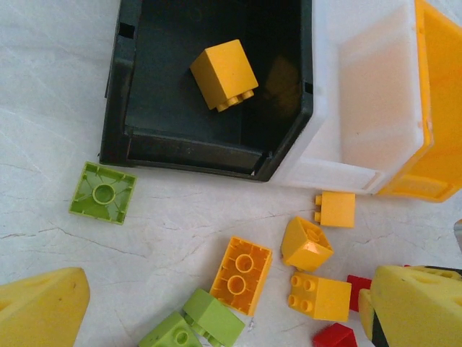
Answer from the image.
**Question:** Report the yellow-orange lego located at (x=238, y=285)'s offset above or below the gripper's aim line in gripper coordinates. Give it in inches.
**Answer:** 4 inches down

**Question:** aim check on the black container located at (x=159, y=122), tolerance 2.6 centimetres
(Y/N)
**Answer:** N

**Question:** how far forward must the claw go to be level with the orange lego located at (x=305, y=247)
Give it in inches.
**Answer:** 4 inches

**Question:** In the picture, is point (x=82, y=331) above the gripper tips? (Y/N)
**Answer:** N

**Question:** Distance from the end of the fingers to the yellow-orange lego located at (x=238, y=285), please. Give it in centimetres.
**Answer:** 12 centimetres

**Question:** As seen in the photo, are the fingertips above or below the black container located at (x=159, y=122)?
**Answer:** below

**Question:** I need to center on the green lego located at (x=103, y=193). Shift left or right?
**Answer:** left

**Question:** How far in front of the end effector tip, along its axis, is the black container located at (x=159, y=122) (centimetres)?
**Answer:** 14 centimetres

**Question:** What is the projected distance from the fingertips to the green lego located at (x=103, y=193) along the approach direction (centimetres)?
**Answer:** 8 centimetres

